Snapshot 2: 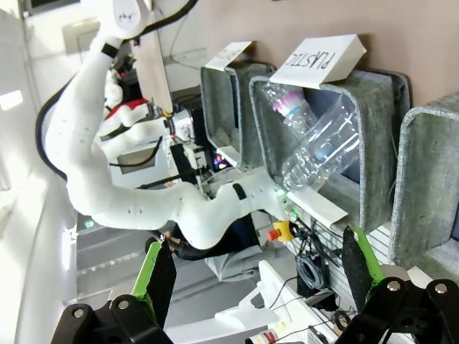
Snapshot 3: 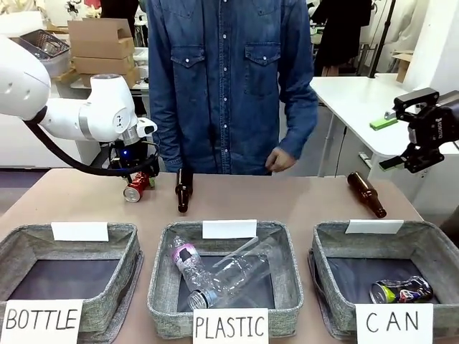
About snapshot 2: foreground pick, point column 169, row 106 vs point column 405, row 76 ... point column 405, row 76
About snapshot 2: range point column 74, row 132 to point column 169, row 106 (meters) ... 1.5
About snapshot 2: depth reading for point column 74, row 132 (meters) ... 0.5
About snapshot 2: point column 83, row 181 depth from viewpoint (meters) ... 0.6
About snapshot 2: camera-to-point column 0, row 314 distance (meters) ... 1.7
